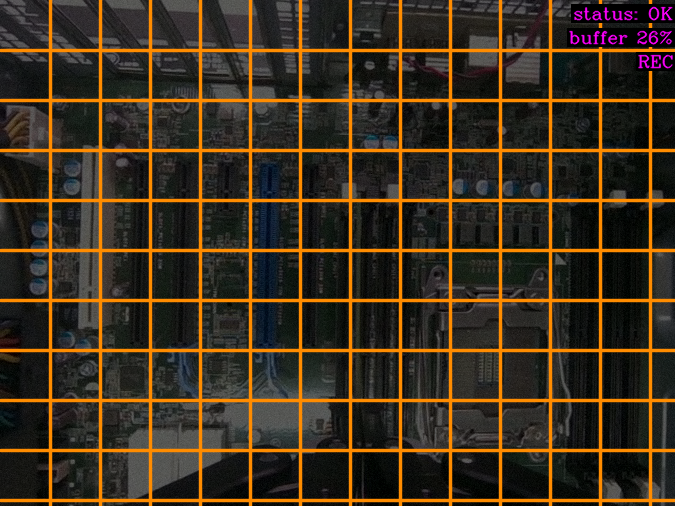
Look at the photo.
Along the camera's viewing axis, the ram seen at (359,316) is 21 cm out.
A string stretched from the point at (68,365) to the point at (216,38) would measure 17 cm.
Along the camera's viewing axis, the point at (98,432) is 21 cm out.
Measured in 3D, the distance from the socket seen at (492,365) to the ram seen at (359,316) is 7 cm.
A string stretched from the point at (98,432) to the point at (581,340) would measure 26 cm.
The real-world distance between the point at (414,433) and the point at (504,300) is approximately 8 cm.
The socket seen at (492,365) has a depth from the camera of 22 cm.
